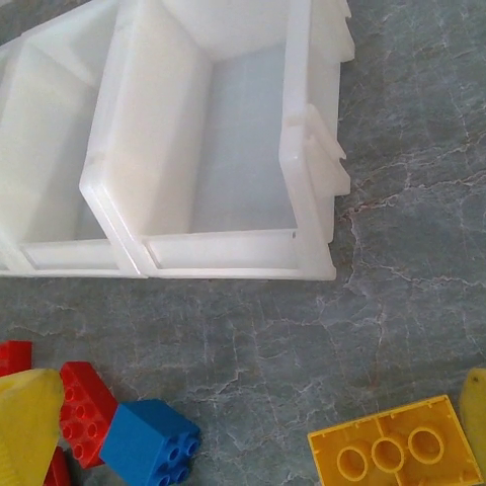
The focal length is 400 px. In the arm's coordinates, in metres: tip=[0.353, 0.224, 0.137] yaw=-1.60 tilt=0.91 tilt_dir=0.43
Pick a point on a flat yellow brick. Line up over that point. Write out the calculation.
Flat yellow brick: pixel (393, 455)
Going straight down, the gripper lands at: (383, 381)
Gap right in the picture ≈ 0.006 m
Gap up in the picture ≈ -0.029 m
Picture right, in the arm's axes = (cos(yaw), sin(yaw)) = (cos(-1.60), sin(-1.60)) = (-0.029, -1.000)
Picture up, in the arm's axes = (-sin(yaw), cos(yaw)) = (1.000, -0.029)
Move = gap right · picture right + gap up · picture up = 0.006 · (-0.029, -1.000) + (-0.029) · (1.000, -0.029) = (-0.029, -0.005) m
Goal = tip + move = (0.353, 0.224) + (-0.029, -0.005) = (0.324, 0.219) m
Distance to move = √((-0.029)² + (-0.005)²) = 0.029 m
Lined up already (within 0.02 m)? 0.029 ≥ 0.02, so no
